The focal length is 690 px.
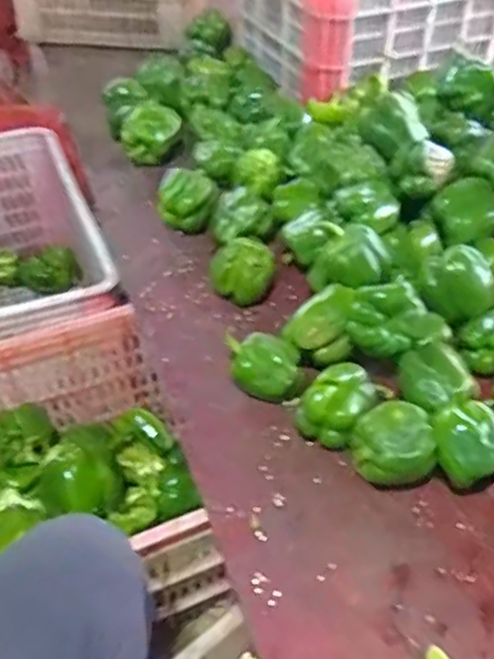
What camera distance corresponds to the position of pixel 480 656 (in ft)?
1.79

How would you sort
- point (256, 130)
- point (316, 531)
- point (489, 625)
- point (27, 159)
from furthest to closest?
1. point (27, 159)
2. point (256, 130)
3. point (316, 531)
4. point (489, 625)

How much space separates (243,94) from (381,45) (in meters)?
0.23

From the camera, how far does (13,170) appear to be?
129.3cm

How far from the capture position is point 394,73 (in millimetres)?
1178

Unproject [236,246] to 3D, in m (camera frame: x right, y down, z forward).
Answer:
(-0.012, -0.098, 0.841)

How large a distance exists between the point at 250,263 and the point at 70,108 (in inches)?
30.84

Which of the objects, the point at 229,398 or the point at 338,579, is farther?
the point at 229,398

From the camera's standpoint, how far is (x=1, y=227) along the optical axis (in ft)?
4.48

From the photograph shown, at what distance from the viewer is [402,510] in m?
0.65

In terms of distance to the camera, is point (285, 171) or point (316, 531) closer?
point (316, 531)

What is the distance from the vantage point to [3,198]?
1326mm

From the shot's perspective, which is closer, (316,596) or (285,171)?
(316,596)

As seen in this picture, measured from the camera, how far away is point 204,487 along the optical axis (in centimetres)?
66.7

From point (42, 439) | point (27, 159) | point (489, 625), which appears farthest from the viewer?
point (27, 159)

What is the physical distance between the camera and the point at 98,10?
130.8 cm

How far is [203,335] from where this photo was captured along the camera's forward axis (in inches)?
32.45

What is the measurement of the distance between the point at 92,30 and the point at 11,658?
3.883ft

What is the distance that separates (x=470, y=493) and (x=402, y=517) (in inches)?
2.99

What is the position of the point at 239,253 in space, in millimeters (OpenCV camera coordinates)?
(-7, -89, 838)

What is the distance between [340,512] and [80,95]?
1080mm

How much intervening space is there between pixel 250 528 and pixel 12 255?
911 millimetres

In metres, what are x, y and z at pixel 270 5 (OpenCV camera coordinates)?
(0.042, -0.537, 1.201)
